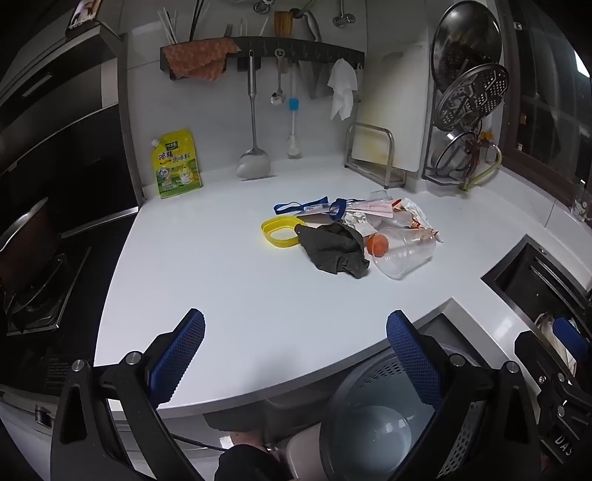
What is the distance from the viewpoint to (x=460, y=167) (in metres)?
0.54

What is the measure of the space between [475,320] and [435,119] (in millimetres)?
515

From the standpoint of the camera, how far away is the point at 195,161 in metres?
0.56

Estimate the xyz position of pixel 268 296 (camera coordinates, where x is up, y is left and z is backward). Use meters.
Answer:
(-0.061, 0.036, -0.279)

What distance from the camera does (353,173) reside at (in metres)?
0.70

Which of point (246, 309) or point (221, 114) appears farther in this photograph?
point (221, 114)

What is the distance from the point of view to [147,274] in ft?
0.99

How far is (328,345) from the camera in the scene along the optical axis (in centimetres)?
22.3

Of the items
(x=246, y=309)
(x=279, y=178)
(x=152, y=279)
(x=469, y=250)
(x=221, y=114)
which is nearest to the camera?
(x=246, y=309)

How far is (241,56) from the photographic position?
41.2cm

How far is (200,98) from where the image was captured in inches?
18.68

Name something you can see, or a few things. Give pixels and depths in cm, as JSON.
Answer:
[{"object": "worktop", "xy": [229, 288], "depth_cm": 28.9}]

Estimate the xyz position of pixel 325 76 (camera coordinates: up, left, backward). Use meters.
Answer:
(0.517, -0.089, -0.536)

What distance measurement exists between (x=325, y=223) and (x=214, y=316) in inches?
10.62

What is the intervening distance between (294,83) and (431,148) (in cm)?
43.6

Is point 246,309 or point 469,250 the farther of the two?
point 469,250

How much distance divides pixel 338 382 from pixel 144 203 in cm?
63.3

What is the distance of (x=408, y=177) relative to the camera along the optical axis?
596 mm
